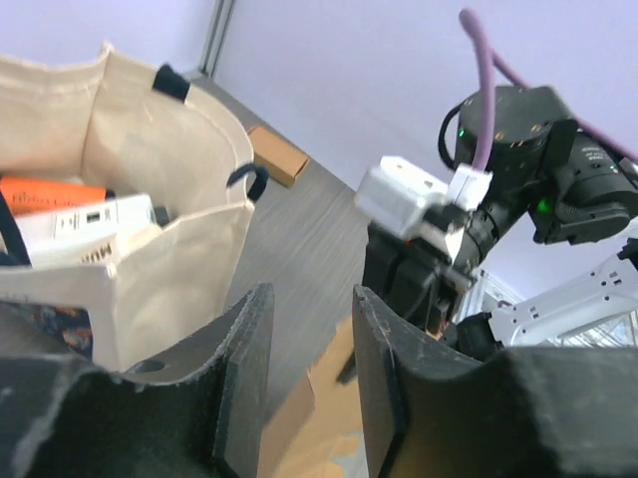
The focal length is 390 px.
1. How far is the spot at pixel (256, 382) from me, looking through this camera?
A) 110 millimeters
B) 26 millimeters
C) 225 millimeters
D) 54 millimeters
A)
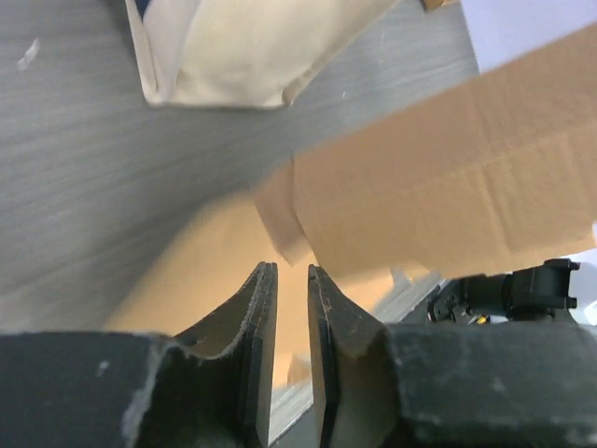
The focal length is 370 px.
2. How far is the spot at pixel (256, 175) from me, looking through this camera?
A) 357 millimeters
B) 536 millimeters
A)
